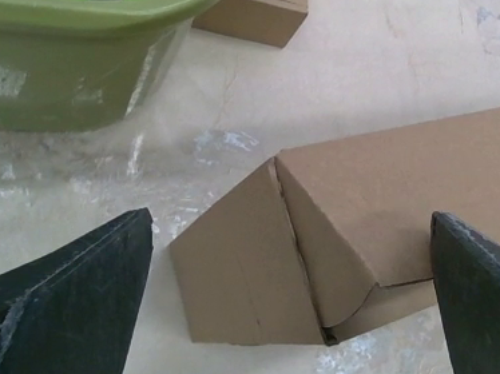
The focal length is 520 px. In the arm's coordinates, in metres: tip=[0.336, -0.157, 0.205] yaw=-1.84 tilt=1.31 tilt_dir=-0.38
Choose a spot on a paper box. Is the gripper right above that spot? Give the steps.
Paper box: pixel (310, 255)
Going straight down, the gripper lands at: (184, 303)
Gap right in the image ≈ 0.013 m
Gap up in the image ≈ -0.005 m, after correcting for the viewing angle (in raw pixels, the point is above the landing spot)
Image right, in the arm's axes = (cos(yaw), sin(yaw)) = (cos(-1.84), sin(-1.84)) = (-0.266, -0.964)
Image up, in the arm's axes = (-sin(yaw), cos(yaw)) = (0.964, -0.266)
Move = gap right × image right + gap up × image up = 0.013 × (-0.266, -0.964) + (-0.005) × (0.964, -0.266) = (-0.008, -0.011) m
New position = tip + move = (0.336, -0.157) + (-0.008, -0.011) = (0.328, -0.168) m
Distance to move = √((-0.008)² + (-0.011)²) = 0.014 m
Lined up (within 0.02 m)? 0.014 < 0.02, so yes
